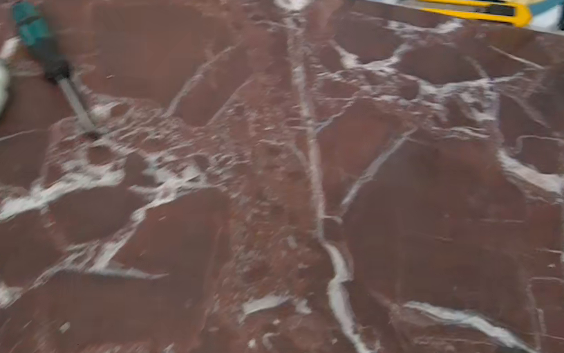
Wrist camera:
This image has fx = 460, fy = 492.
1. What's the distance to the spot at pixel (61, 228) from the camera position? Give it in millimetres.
370 millimetres, roughly.
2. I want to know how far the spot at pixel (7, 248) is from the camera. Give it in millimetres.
Approximately 357 millimetres.
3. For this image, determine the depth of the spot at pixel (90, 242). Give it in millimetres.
About 367 millimetres.
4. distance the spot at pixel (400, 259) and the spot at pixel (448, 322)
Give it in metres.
It's about 0.053 metres.
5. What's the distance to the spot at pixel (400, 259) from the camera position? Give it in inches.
Depth: 15.4 inches.
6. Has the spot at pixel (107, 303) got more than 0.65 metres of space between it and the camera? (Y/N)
N.
